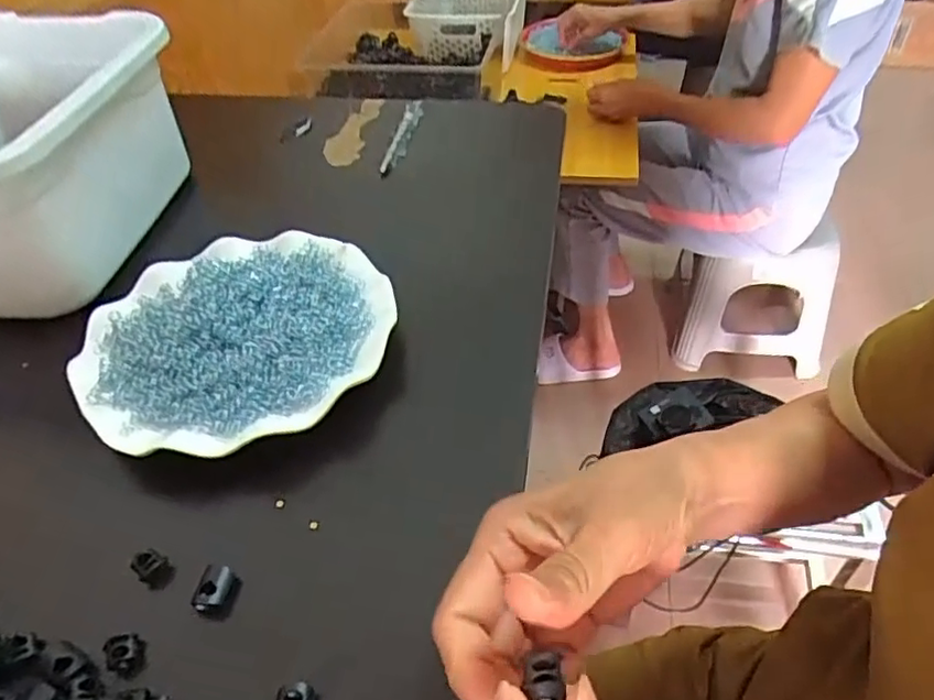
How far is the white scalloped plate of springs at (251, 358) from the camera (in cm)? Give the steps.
Endpoints: (72, 394), (393, 290)
Real size ≈ 20.9 cm
Size in the image = √((393 - 72)² + (394 - 290)²) = 337 px
Focal length ≈ 660 px
Distance = focal length × real size / size in the image = 660 × 20.9 / 337 = 40.9 cm
